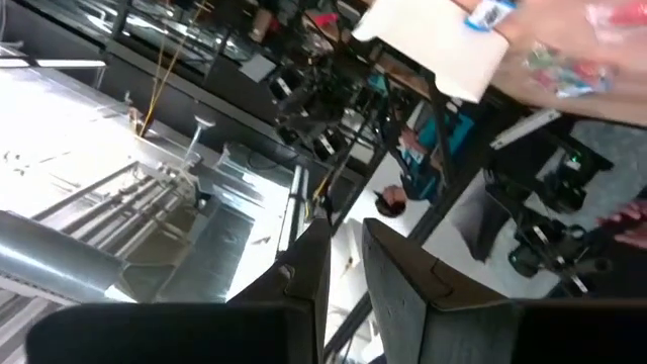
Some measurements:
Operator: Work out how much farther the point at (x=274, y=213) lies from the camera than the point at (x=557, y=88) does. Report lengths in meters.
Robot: 4.27m
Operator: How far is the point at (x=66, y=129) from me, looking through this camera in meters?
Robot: 3.95m
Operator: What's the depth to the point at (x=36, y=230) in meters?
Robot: 2.25m
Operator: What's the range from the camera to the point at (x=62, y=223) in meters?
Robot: 2.88m
